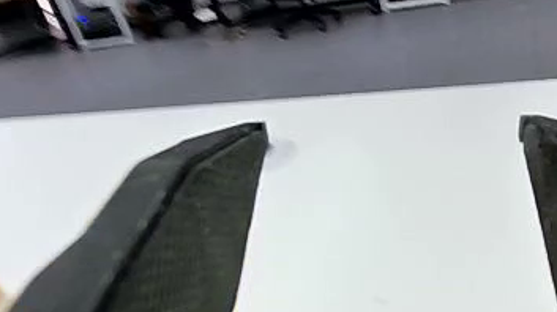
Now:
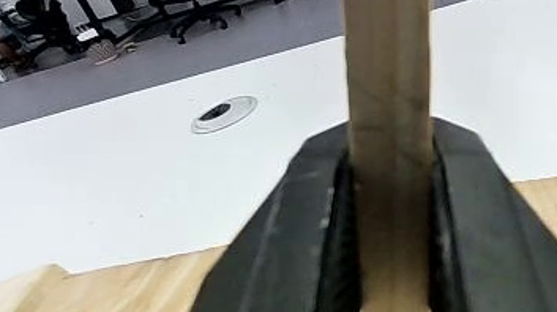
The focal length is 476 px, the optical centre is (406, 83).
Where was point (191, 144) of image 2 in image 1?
hidden
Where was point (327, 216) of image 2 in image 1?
on the gripper
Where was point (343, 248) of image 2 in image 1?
on the gripper
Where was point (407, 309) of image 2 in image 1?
out of view
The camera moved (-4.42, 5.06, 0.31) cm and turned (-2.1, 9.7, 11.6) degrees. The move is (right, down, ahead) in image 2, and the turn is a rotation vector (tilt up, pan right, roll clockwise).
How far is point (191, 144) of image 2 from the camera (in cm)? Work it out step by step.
Match in image 1: hidden, so can't triangulate
Depth by eye: about 39.2 cm
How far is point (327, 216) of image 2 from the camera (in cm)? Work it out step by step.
Match in image 1: it moves with the camera, so can't triangulate
Depth by eye: about 6.6 cm
